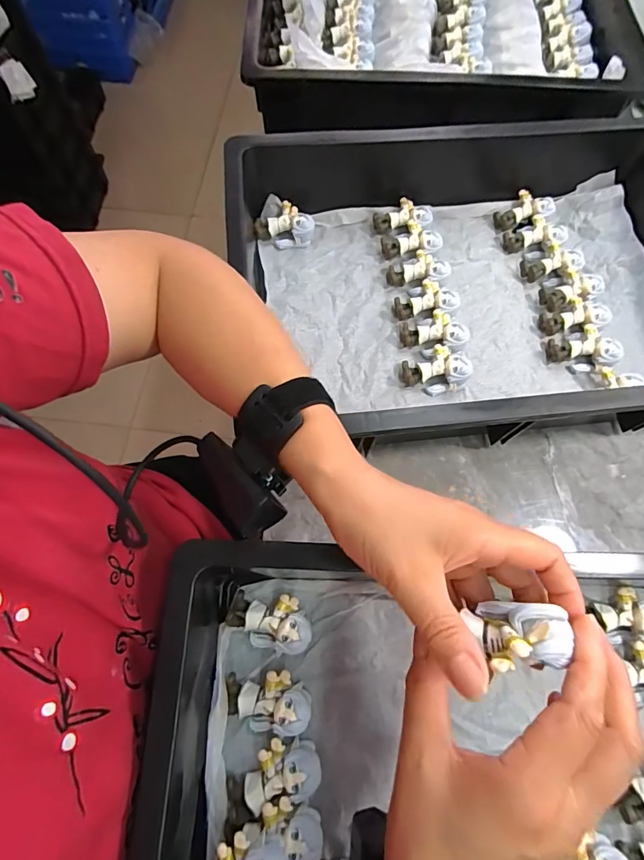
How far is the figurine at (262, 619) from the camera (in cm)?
31.8
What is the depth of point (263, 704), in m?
0.288
